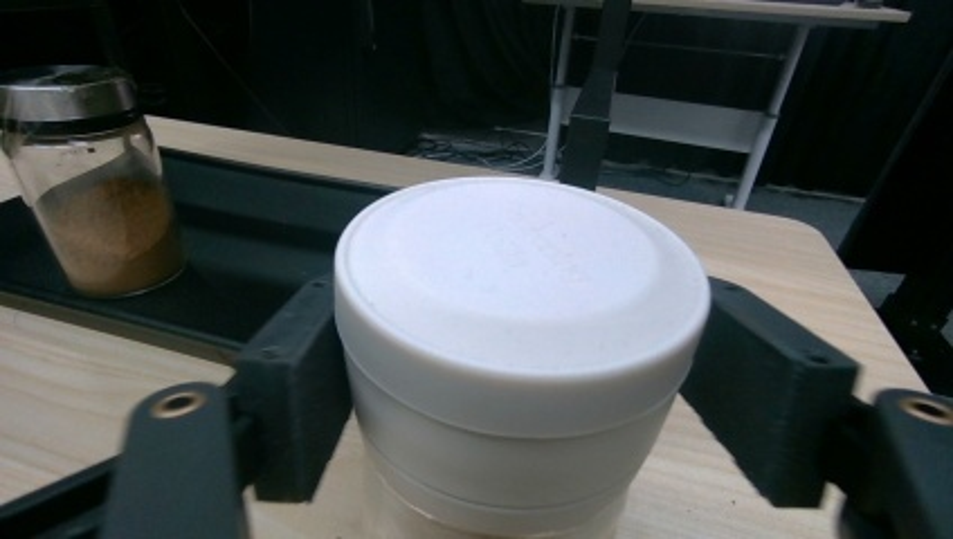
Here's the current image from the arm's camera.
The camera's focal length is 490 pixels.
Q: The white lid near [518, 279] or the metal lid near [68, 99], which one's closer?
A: the white lid
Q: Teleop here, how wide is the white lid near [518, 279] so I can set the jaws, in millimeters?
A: approximately 55 mm
